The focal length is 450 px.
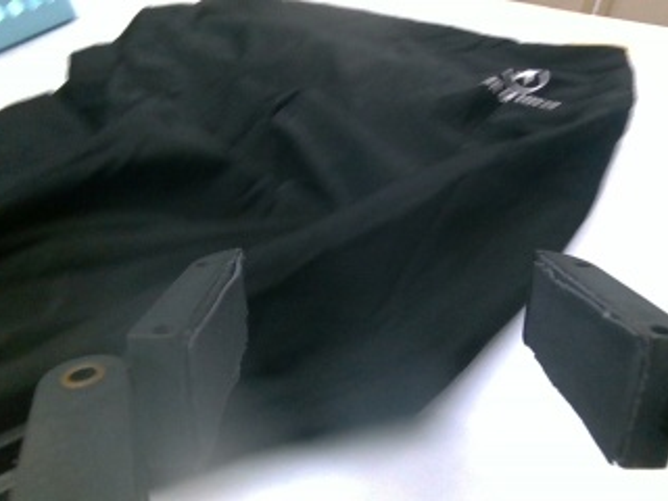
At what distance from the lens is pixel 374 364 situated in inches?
5.56

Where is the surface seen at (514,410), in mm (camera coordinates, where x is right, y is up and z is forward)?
(58, -51, 142)

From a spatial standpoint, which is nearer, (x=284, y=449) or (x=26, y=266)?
(x=284, y=449)

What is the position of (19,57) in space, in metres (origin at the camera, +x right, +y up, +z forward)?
(-0.223, 0.137, 0.325)

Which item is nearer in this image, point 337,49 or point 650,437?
point 650,437

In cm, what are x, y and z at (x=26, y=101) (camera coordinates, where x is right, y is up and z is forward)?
(-18.6, 9.0, 27.7)

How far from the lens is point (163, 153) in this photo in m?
0.213

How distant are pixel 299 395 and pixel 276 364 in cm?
1.5

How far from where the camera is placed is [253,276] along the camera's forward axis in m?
0.166

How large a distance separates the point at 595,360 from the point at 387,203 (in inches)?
4.68

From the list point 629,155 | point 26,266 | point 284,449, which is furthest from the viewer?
point 629,155

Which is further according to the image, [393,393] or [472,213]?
[472,213]

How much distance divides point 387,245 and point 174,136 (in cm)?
12.2

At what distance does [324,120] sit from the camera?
0.787ft

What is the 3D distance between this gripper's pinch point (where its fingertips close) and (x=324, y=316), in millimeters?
51

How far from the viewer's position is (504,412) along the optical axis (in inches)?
5.60

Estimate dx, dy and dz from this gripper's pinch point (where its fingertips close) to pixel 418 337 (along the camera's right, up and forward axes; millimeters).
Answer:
(16, -20, 38)

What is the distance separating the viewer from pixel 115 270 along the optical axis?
0.593 ft

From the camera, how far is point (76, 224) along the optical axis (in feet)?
0.642

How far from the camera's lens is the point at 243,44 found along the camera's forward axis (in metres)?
0.306

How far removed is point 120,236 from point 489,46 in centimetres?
25.4

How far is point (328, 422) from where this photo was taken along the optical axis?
0.125 m

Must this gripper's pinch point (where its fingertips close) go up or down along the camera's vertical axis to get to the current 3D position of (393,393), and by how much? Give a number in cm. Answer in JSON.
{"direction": "down", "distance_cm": 3.3}

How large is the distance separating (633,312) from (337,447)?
0.083m

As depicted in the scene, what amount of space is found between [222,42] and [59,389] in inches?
11.71

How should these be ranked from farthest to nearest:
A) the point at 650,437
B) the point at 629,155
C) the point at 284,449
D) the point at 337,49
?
the point at 337,49 → the point at 629,155 → the point at 284,449 → the point at 650,437

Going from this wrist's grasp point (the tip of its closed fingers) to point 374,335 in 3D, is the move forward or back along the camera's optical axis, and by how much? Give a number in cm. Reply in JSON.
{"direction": "forward", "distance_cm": 4.1}
